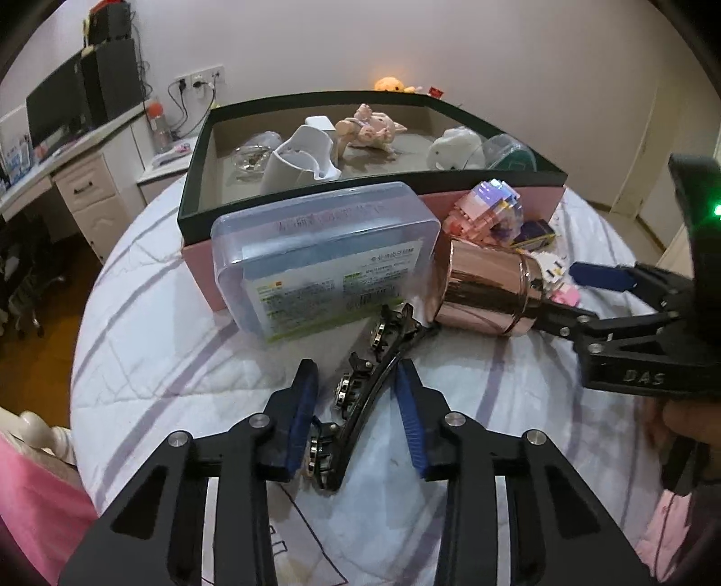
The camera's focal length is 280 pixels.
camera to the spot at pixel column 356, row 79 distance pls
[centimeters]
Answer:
Approximately 103 centimeters.
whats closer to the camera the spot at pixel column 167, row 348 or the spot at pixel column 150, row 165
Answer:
It's the spot at pixel column 167, row 348.
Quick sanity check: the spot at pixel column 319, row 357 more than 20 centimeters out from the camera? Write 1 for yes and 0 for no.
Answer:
0
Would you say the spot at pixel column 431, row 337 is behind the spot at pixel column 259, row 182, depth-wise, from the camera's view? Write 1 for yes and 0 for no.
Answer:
0
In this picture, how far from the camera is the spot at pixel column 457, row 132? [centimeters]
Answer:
Roughly 20 centimeters from the viewpoint.
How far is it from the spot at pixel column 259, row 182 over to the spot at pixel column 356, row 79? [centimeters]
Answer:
I get 124 centimeters.
